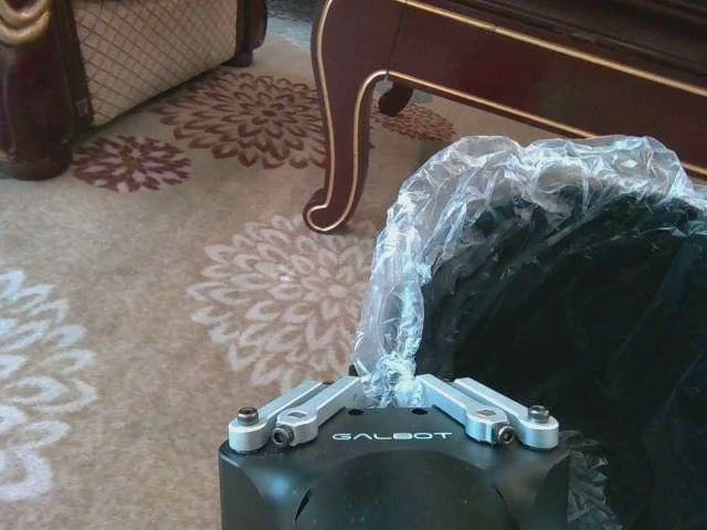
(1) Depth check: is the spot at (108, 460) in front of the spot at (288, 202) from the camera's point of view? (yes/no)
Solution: yes
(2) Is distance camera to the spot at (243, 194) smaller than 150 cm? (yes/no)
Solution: yes
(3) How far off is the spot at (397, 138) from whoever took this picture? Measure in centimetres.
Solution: 125.8
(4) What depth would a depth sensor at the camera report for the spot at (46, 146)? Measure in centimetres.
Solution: 73.6
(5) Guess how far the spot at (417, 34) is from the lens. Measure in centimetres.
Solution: 59.4
